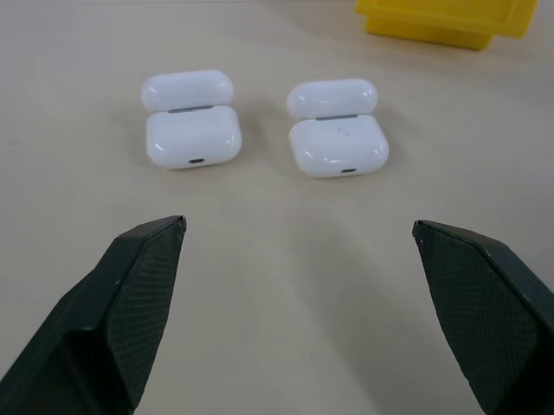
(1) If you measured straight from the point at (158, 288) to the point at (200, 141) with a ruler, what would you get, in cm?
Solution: 11.0cm
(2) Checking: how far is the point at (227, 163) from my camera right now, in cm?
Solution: 18.1cm
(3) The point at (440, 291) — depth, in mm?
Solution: 85mm
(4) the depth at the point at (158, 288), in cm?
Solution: 7.9cm
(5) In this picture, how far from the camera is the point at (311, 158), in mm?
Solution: 173mm
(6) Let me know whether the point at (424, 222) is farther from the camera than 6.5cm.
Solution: yes
